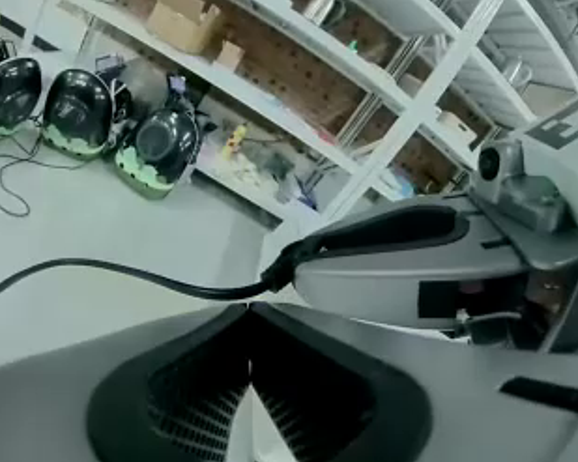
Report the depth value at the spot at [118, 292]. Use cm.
Estimated at 79 cm.
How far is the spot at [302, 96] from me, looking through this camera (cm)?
Depth: 180 cm.
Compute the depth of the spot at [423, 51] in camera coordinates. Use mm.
I'd estimate 1613 mm.
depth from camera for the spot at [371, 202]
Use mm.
Estimated at 2224 mm.
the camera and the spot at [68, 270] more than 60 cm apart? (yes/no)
Yes.
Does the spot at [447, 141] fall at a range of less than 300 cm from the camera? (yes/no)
Yes.
